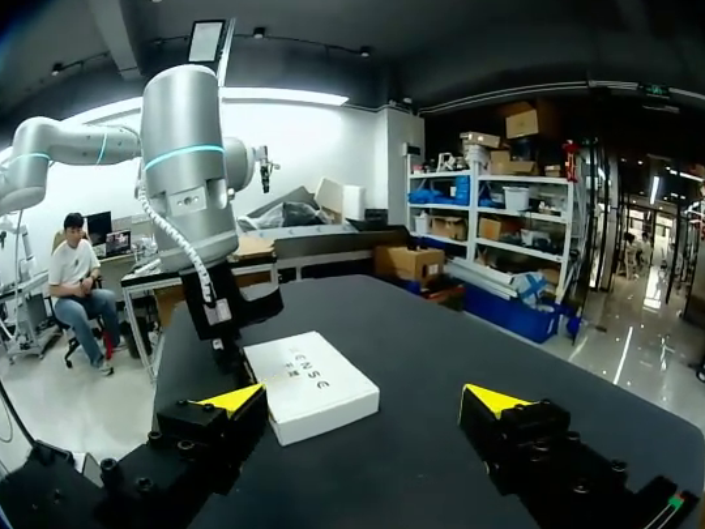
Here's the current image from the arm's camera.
Find the depth of the spot at pixel (191, 274). In m, please. Round it. Leave out the unit.
0.3
Is distance camera to the spot at pixel (535, 333) smaller than 0.9 m?
No
How far is the spot at pixel (182, 310) from where the picture was taken? In m, please. Round it. Leave out the unit.
0.7
Pick the farther one: the spot at pixel (438, 224) or the spot at pixel (505, 290).
spot at pixel (438, 224)
Could you tell me how far apart the spot at pixel (535, 333) and the spot at pixel (581, 298) really are? In m, please. Round it. Leave out the unit.
0.7
What is the distance between the camera and the spot at pixel (543, 171)? In m, please. Round it. Leave out the unit.
2.1
